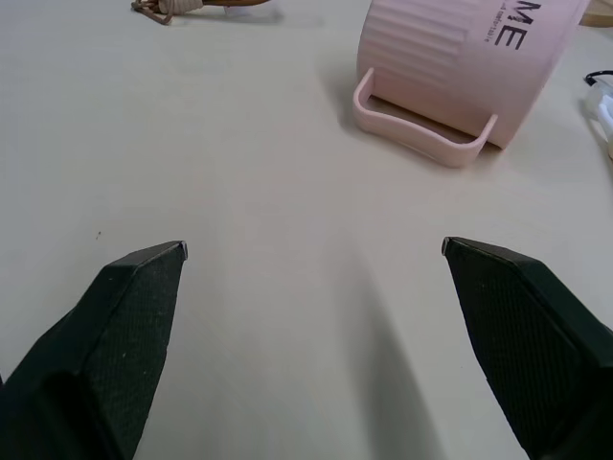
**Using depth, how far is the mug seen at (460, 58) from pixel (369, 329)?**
Approx. 14.4 centimetres

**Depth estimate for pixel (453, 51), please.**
Approx. 19.0 centimetres

